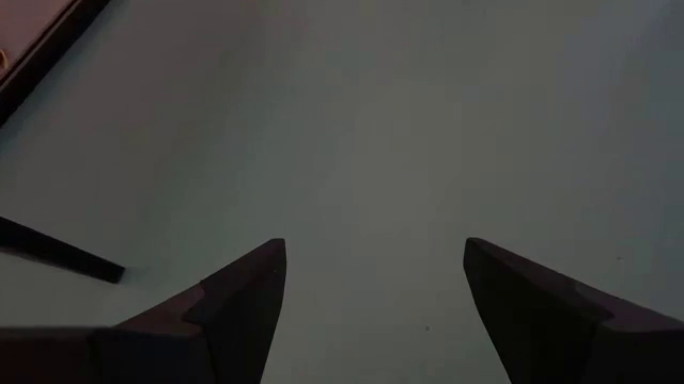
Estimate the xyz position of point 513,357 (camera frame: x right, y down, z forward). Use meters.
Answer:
(0.040, 0.039, 0.082)

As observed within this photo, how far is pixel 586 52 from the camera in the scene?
0.802ft

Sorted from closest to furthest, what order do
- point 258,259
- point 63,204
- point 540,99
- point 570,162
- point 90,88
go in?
point 258,259
point 570,162
point 540,99
point 63,204
point 90,88

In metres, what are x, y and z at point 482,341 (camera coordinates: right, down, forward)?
(0.068, 0.073, 0.171)

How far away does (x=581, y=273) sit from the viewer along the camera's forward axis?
0.178 meters

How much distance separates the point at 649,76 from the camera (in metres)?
0.226

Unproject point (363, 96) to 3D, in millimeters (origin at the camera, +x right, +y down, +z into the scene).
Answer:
(14, -75, 261)

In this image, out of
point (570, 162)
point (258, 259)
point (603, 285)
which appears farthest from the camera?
point (570, 162)

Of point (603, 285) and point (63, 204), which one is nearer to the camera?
point (603, 285)

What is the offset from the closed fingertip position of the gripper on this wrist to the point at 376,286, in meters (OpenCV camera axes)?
(0.008, 0.032, 0.084)

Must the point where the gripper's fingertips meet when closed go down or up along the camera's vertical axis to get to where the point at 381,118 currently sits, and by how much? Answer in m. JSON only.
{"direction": "up", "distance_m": 0.074}

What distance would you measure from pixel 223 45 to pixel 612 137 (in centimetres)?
31.8

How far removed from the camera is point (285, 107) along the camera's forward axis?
270 mm

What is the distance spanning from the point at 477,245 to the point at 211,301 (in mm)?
72

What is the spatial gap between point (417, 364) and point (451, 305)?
3.4 centimetres

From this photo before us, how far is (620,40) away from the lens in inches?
9.61

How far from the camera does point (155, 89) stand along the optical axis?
0.310 m

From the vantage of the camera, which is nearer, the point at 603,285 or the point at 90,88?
the point at 603,285

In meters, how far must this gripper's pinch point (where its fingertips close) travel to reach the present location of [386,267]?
0.091

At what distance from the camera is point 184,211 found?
0.240 meters

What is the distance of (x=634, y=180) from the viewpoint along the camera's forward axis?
19.5 centimetres

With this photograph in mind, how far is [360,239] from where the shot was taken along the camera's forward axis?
8.18 inches

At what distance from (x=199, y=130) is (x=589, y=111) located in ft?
0.917

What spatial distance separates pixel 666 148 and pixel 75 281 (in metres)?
0.380

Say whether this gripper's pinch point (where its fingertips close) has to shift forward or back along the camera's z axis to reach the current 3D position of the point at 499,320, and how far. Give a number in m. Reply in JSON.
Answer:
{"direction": "back", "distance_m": 0.023}

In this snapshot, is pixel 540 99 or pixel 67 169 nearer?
pixel 540 99

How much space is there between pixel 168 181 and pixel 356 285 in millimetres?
162
